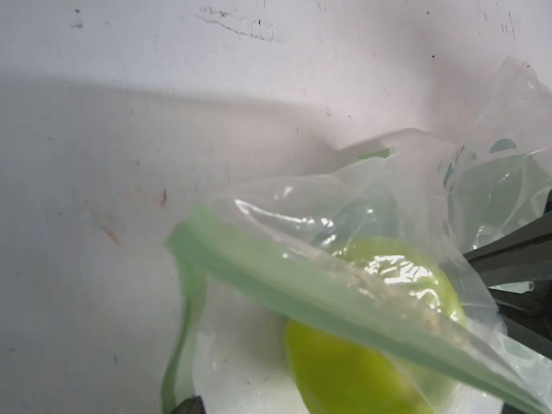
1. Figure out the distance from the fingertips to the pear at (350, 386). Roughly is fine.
1 in.
